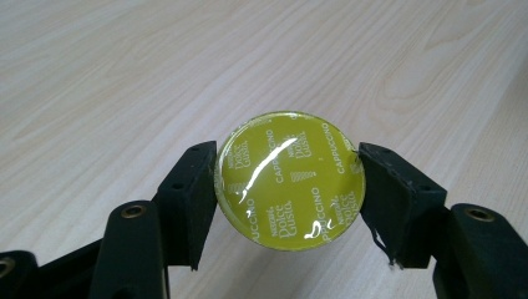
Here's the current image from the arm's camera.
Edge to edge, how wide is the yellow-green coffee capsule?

4.7 cm

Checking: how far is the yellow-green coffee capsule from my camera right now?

8.4 cm

